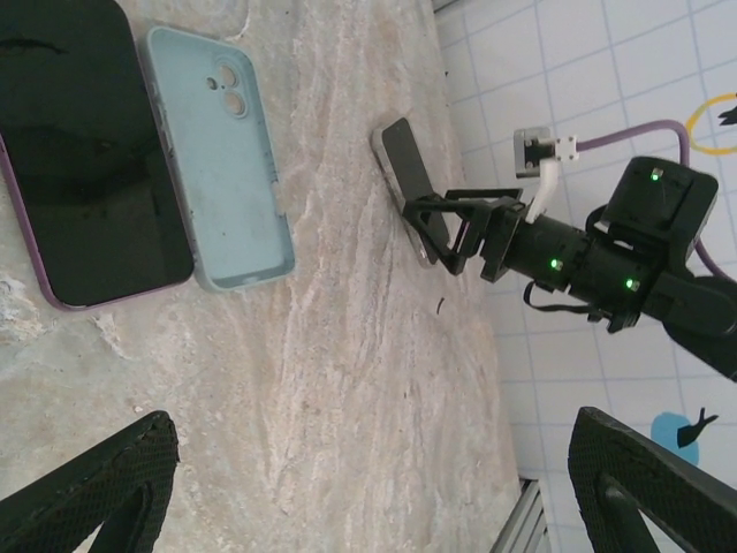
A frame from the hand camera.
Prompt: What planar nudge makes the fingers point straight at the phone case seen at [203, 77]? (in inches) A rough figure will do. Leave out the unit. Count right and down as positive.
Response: -4, -2

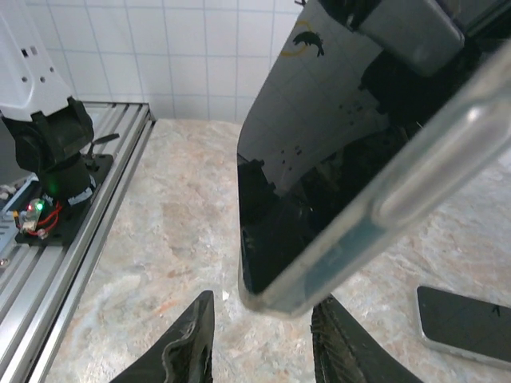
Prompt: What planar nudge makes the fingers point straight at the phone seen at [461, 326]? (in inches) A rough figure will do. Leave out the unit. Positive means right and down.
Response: +9, +8

